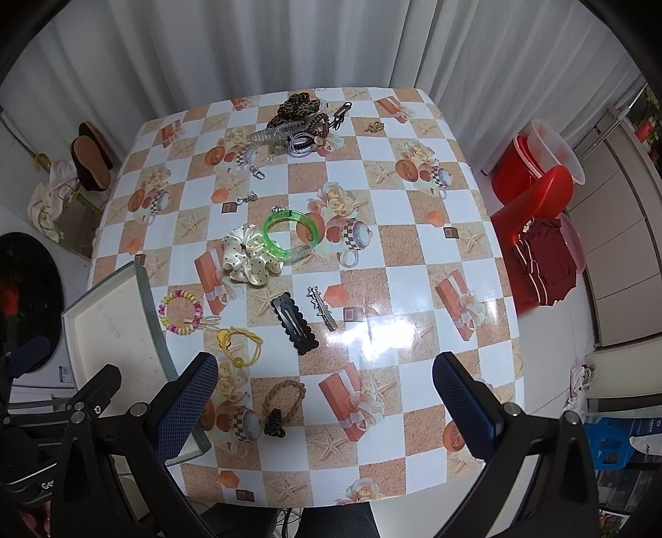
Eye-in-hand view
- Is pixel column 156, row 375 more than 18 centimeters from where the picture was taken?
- Yes.
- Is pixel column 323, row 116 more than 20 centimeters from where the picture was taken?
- Yes.
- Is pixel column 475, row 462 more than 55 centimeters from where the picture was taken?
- No.
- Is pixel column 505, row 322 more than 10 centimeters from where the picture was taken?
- Yes.
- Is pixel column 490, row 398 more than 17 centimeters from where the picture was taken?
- No.
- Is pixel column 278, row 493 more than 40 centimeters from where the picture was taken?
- No.
